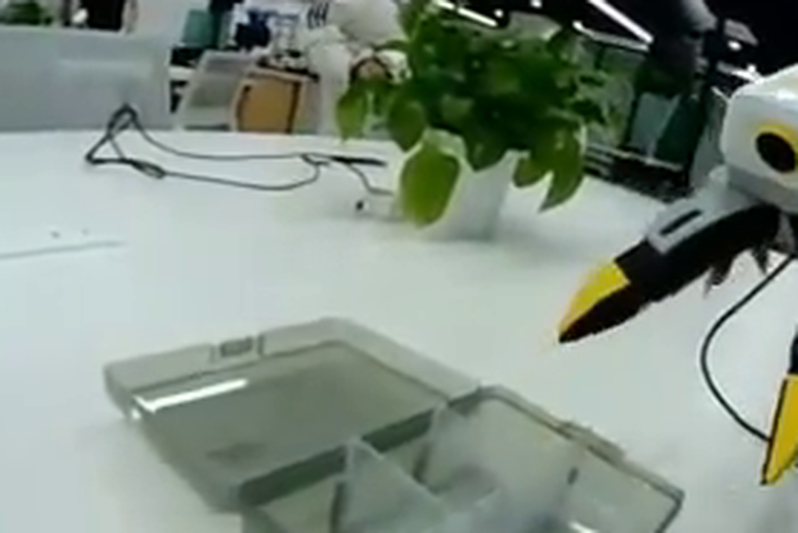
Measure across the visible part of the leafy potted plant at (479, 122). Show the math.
Actual span ≈ 29.2 cm
Opposite edges: (356, 81), (583, 157)
Apparent span = √((583 - 356)² + (157 - 81)²) = 239 px
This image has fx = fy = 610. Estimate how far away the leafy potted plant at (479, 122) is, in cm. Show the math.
Distance = focal length · actual span / apparent span = 610 · 29.2 / 239 = 74.5 cm
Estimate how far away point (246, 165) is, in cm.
90.5
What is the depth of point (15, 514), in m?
0.202
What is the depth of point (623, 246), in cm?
100.8
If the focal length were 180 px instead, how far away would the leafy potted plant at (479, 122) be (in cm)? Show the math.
Distance = focal length · actual span / apparent span = 180 · 29.2 / 239 = 22.0 cm
